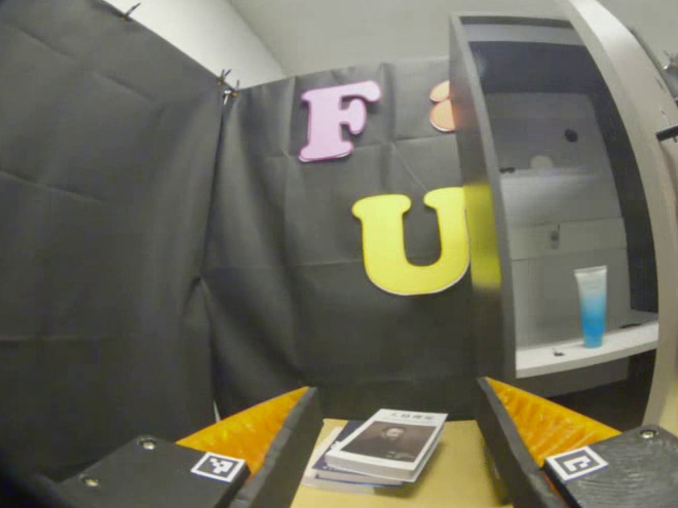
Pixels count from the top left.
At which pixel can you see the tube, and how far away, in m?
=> [591, 305], 0.38 meters
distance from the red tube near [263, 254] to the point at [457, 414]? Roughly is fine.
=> not in view
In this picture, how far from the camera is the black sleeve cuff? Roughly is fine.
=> not visible
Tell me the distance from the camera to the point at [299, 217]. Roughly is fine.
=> 1.04 meters
